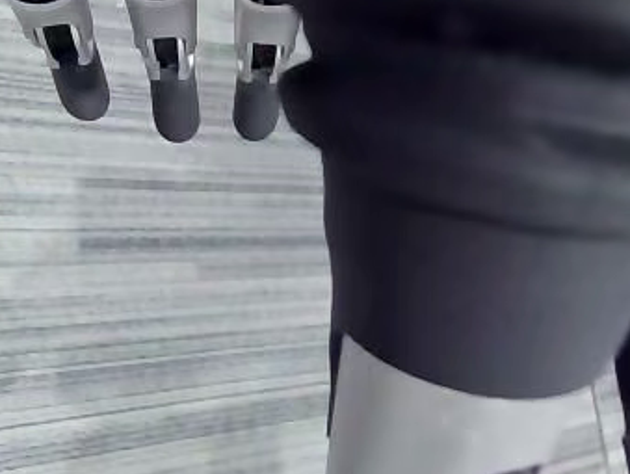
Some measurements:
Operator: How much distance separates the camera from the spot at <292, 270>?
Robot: ~28.2 inches
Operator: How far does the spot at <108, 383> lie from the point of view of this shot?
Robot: ~23.0 inches
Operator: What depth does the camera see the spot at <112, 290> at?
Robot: ~23.3 inches
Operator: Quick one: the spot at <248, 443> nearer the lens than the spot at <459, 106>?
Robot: no
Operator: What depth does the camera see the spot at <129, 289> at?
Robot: ~23.6 inches
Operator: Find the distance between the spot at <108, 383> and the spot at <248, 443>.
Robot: ~7.1 inches
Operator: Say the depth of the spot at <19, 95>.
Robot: ~21.9 inches
